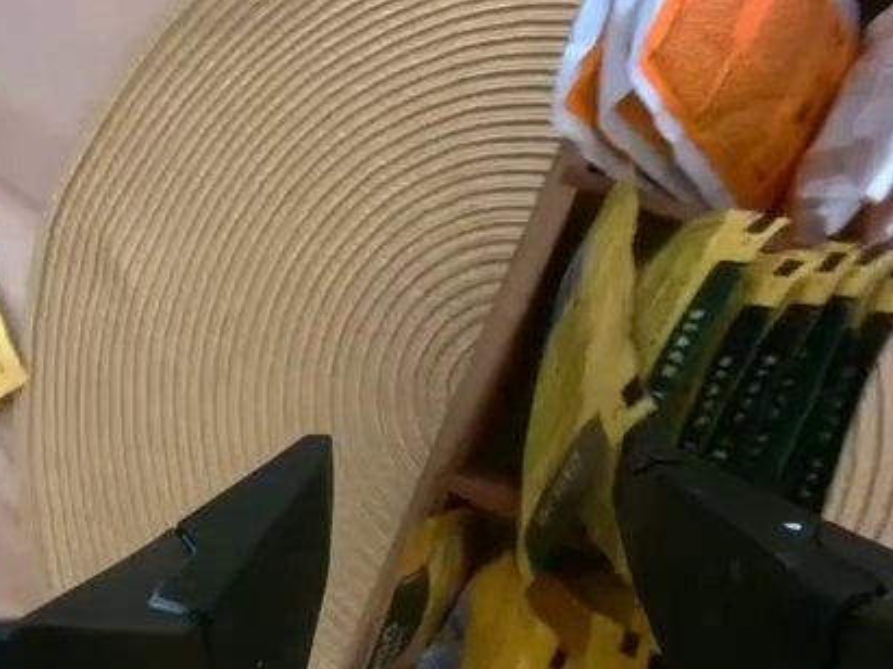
Are the gripper and the leaning yellow sachet at (576, 409) aligned to within 43 mm?
A: Yes
B: No
-> A: Yes
How far is the leaning yellow sachet at (576, 409) in front of your fingers, counting only the gripper's forward direction?
-> 21 mm
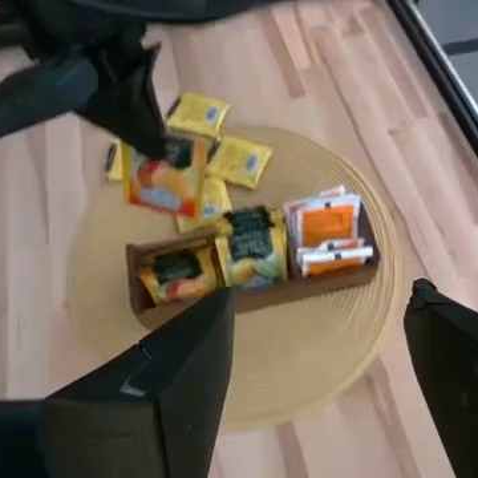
How far is the dark-brown tray at (250, 291) in front of your fingers, counting only the gripper's forward direction?
A: 282 mm
B: 1141 mm
C: 568 mm
D: 2295 mm
-> A: 282 mm
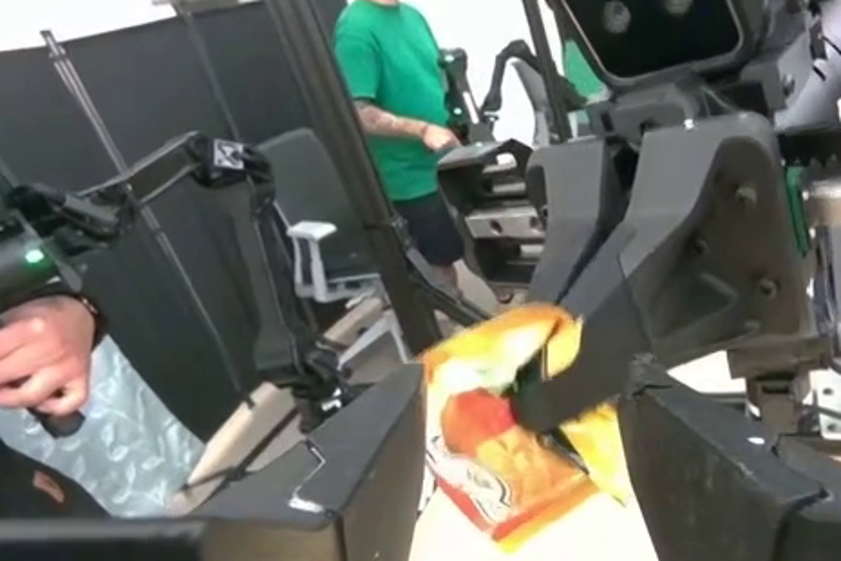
How far is the sachet at (509, 435) in front of your fingers, counting only the gripper's forward direction?
-> 8 mm
